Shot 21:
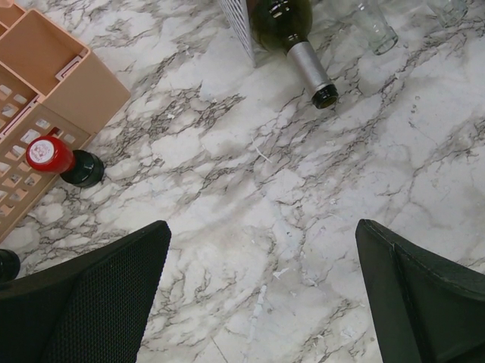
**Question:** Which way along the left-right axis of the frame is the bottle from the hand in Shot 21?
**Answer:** Left

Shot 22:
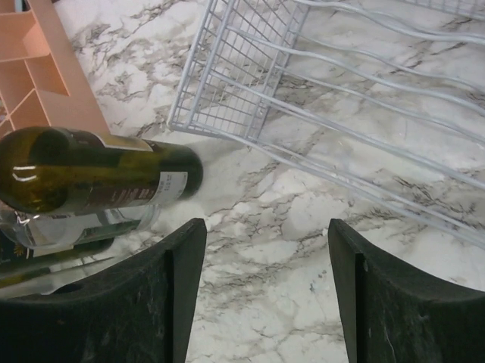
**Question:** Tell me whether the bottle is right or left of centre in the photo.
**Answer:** Left

